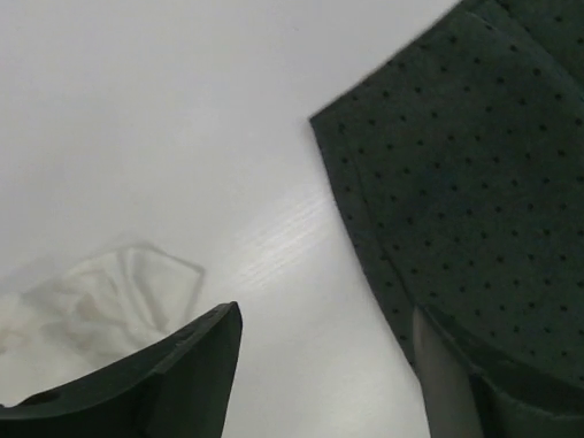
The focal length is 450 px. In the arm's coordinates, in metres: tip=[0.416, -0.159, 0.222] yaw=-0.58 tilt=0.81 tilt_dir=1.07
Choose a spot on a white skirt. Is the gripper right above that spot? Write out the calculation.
White skirt: pixel (82, 314)
Going straight down, the gripper lands at: (356, 261)
Gap right in the image ≈ -0.199 m
Gap up in the image ≈ -0.034 m
Image right, in the arm's axes = (cos(yaw), sin(yaw)) = (cos(-0.58), sin(-0.58)) = (0.836, -0.548)
Image up, in the arm's axes = (-sin(yaw), cos(yaw)) = (0.548, 0.836)
Move = gap right × image right + gap up × image up = -0.199 × (0.836, -0.548) + (-0.034) × (0.548, 0.836) = (-0.185, 0.081) m
New position = tip + move = (0.416, -0.159) + (-0.185, 0.081) = (0.231, -0.078) m
Distance to move = √((-0.185)² + 0.081²) = 0.202 m
Lined up (within 0.02 m)? 0.202 ≥ 0.02, so no
